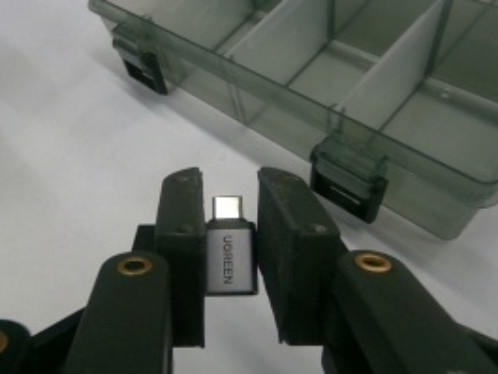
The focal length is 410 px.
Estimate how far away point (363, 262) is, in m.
0.072
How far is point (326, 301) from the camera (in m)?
0.078
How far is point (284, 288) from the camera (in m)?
0.080
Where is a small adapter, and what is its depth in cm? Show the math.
Position in the image: (230, 230)
Opposite edges: (232, 196), (232, 294)
Apparent size = 294 - 196 = 98 px
Actual size ~ 2.3 cm
Depth = focal length * actual size / apparent size = 410 * 2.3 / 98 = 9.6 cm
